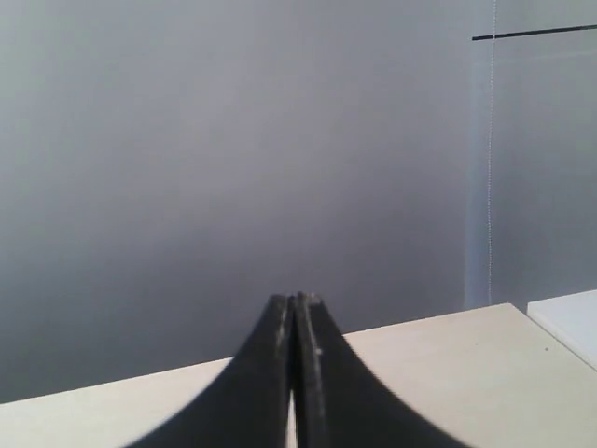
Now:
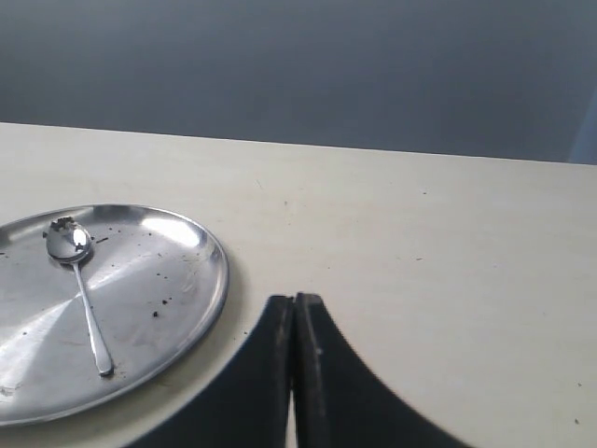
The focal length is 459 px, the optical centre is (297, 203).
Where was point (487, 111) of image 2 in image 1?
[380, 264]
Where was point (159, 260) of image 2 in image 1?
out of view
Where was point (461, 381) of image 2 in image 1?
out of view
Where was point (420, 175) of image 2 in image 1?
hidden
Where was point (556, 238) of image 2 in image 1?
[492, 425]
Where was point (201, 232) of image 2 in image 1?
out of view
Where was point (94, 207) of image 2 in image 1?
out of view
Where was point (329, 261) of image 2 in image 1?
out of view
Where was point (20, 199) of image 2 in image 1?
out of view
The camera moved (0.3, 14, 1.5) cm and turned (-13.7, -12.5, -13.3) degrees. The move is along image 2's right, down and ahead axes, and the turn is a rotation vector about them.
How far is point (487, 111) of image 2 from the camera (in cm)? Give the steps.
Match in image 1: (380, 264)
Lens distortion: small
With the camera's turn undone = (380, 264) rotated by (13.7, 12.5, 13.3) degrees = (483, 185)
Disparity in y = 185 - 111 = 74 px
Pixels from centre = 185 - 203 = -18 px
Depth = (focal length · move down - pixels from centre · move ahead) / disparity = (459 · 14 - (-18) · 1.5) / 74 = (6426 - (-27)) / 74 = 6453 / 74 = 87.2 cm
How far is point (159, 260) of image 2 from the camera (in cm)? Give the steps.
Match in image 1: out of view, so can't triangulate
Depth ≈ 42.8 cm
